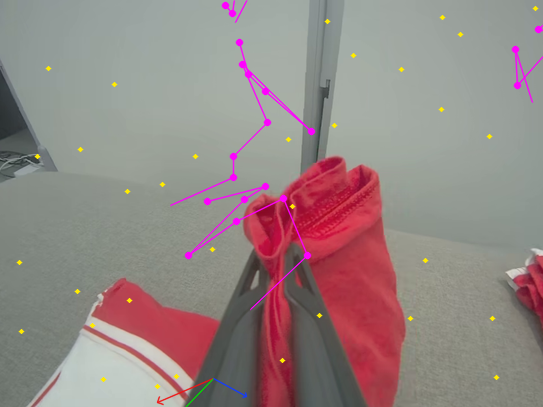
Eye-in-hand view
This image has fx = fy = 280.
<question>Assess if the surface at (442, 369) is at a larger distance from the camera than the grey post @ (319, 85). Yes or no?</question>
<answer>No.</answer>
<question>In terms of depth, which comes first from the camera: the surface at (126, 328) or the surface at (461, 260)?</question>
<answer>surface at (126, 328)</answer>
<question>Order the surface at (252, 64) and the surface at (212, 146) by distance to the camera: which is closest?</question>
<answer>surface at (252, 64)</answer>
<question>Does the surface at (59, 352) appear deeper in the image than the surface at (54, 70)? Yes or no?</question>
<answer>No.</answer>
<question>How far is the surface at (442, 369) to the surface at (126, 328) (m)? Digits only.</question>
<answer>0.268</answer>
